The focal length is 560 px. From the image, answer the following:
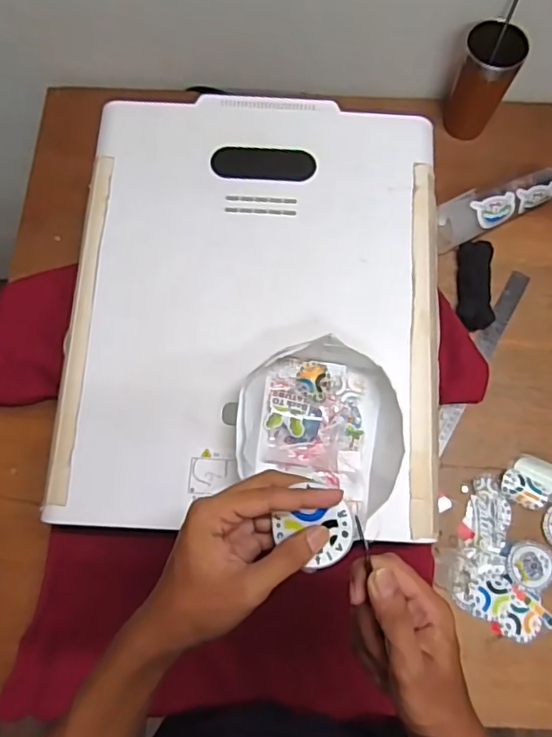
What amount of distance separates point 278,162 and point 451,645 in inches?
21.36

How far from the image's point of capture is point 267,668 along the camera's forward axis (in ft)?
2.139

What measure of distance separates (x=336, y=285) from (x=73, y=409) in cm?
31.4

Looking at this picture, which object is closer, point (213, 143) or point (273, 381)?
point (273, 381)

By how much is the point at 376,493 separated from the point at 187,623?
26.4 centimetres

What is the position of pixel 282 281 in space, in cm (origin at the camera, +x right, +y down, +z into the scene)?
(0.8, -9.6, 63.0)

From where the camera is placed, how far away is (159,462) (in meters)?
0.574

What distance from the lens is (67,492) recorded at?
1.855 ft

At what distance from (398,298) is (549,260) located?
34.4cm

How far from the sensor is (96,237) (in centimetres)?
64.8

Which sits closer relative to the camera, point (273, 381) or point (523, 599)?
point (273, 381)

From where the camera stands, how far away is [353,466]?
0.570 meters

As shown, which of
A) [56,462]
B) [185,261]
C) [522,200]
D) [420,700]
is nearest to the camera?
[420,700]

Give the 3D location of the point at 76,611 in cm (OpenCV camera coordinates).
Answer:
(-23.4, 28.5, 65.1)

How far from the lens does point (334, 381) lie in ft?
1.933

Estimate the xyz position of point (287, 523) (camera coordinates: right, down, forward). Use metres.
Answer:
(0.008, 0.110, 0.395)

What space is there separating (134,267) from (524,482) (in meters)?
0.551

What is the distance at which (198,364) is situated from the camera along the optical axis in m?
0.599

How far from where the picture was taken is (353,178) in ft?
2.175

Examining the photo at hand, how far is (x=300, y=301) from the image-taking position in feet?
2.047

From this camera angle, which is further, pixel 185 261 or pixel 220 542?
pixel 185 261

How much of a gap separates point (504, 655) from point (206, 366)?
1.655 ft

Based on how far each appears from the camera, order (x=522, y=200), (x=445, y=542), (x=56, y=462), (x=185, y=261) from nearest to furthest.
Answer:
(x=56, y=462)
(x=185, y=261)
(x=445, y=542)
(x=522, y=200)
